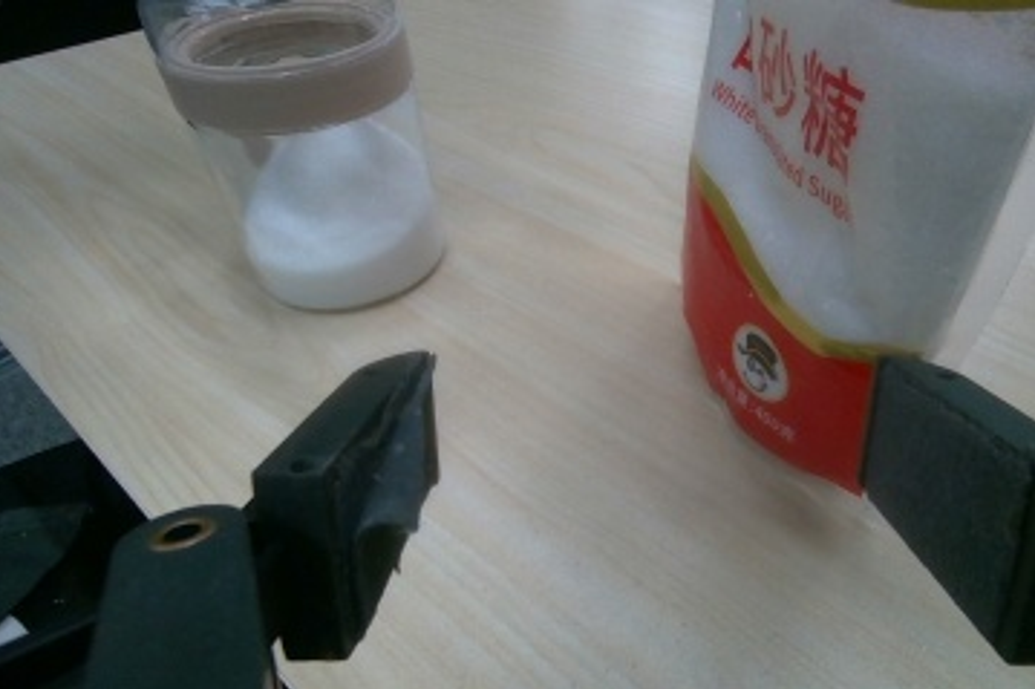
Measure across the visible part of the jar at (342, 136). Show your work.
Physical span ≈ 7.1 cm
Endpoints: (210, 160), (420, 123)
Span in pixels = sqrt((420 - 210)^2 + (160 - 123)^2) = 213 px
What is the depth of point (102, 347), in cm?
23.8
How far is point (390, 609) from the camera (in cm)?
16.3
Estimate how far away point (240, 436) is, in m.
0.206
